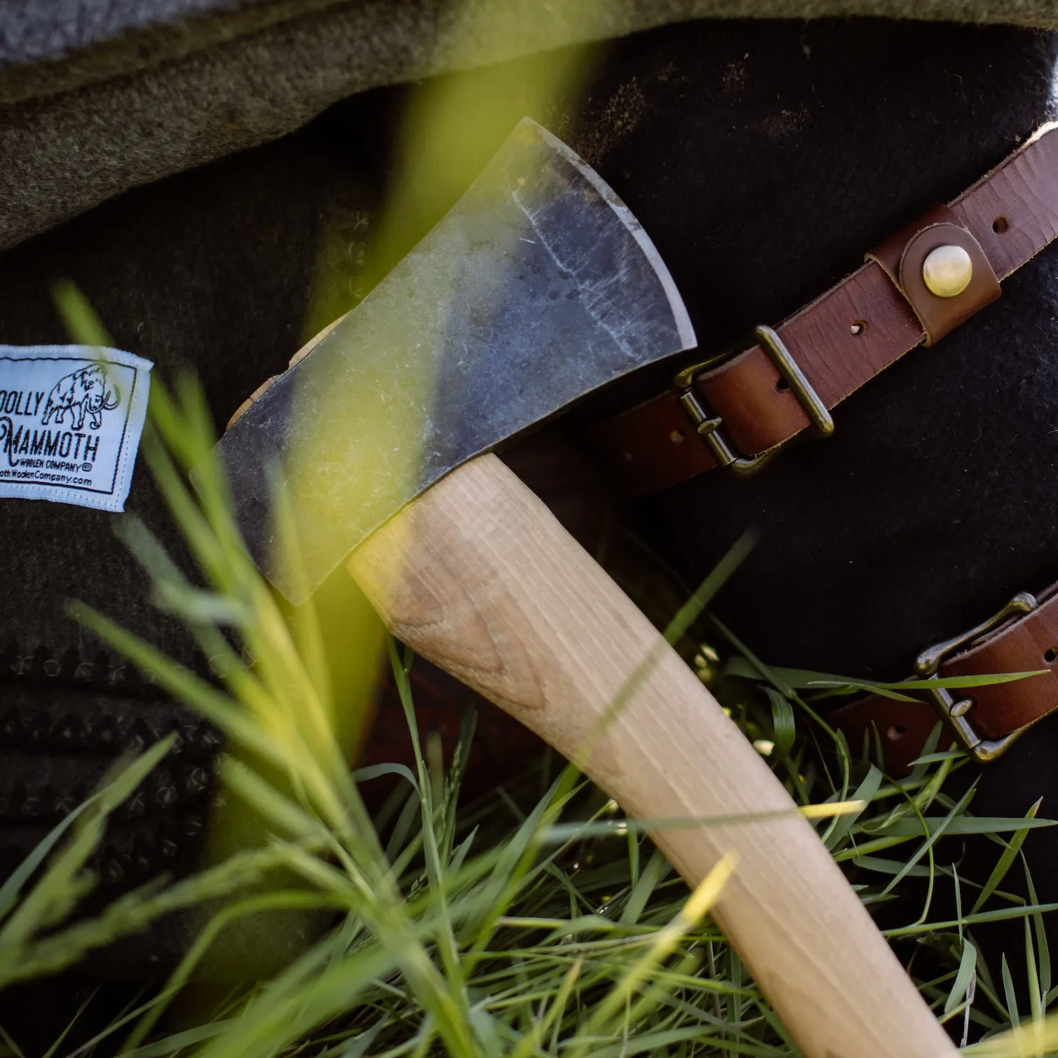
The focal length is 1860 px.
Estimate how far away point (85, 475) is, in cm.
52.5
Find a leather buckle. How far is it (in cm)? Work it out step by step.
Location: (967, 698)
Endpoints: (970, 753), (1012, 597)
Size in the image = sqrt((1012 - 970)^2 + (753 - 597)^2) = 162 px
True size: about 4.6 cm
Depth = focal length * true size / size in the image = 1860 * 4.6 / 162 = 52.8 cm
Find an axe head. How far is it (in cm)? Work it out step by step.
Location: (453, 357)
Endpoints: (242, 530), (625, 210)
Size in the image = sqrt((625 - 242)^2 + (530 - 210)^2) = 499 px
True size: about 13.3 cm
Depth = focal length * true size / size in the image = 1860 * 13.3 / 499 = 49.6 cm
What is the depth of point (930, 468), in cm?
52.7
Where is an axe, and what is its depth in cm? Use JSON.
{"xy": [653, 721], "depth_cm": 47.9}
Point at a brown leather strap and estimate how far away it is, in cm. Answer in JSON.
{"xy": [875, 307], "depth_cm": 51.3}
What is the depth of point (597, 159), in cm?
51.7
